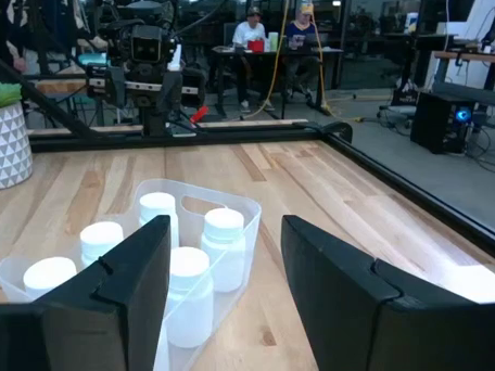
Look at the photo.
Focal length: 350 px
Robot hand: nearer to the bottle near (156,203) or to the round white cap near (225,222)?
the round white cap
